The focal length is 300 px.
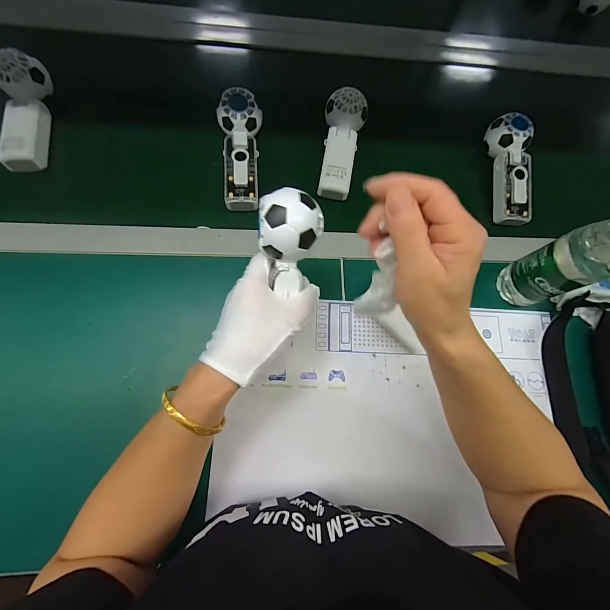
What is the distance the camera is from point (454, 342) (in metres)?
0.220

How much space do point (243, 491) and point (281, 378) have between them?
0.127 metres

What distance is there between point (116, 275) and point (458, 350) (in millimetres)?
809

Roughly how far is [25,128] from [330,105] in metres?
0.427

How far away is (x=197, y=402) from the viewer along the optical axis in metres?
0.242

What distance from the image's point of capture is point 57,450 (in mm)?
455

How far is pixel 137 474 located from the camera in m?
0.245

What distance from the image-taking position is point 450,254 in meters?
0.192

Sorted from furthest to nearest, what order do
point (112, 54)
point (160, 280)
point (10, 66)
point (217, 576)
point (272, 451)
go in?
point (160, 280), point (112, 54), point (10, 66), point (272, 451), point (217, 576)

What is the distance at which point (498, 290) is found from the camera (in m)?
0.432

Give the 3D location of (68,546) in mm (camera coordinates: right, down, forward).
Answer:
(-180, 184, 230)

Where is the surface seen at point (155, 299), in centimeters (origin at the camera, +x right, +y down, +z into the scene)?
(-41.1, -1.6, 83.3)

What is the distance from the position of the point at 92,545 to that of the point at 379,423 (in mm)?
292

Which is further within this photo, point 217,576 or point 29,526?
point 29,526

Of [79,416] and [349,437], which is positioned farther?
[79,416]

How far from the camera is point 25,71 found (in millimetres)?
416

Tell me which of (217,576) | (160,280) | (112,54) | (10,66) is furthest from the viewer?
(160,280)

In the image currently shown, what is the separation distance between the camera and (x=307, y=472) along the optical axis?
0.345m

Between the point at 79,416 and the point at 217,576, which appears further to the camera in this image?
the point at 79,416

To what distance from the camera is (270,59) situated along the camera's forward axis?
2.300ft

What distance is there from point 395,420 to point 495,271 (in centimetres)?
25.5

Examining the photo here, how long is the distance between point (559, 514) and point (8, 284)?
34.67 inches

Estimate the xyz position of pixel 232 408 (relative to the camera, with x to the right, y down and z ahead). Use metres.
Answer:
(-0.086, 0.122, 0.359)
